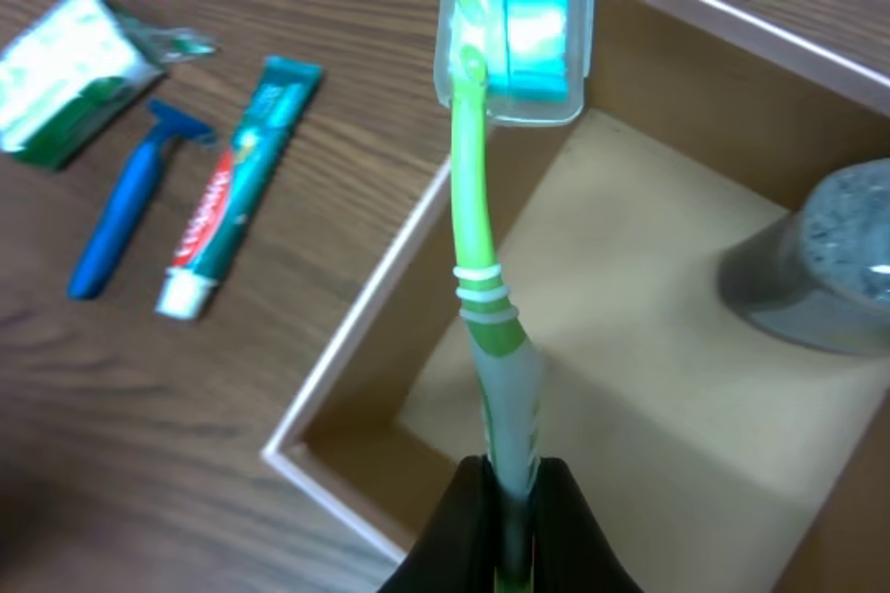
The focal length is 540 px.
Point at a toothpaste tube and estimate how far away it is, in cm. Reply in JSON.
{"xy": [215, 231], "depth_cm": 26.4}
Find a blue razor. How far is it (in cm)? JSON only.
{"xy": [135, 188], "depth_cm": 27.7}
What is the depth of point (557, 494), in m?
0.076
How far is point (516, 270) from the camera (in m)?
0.258
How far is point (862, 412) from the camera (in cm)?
23.1
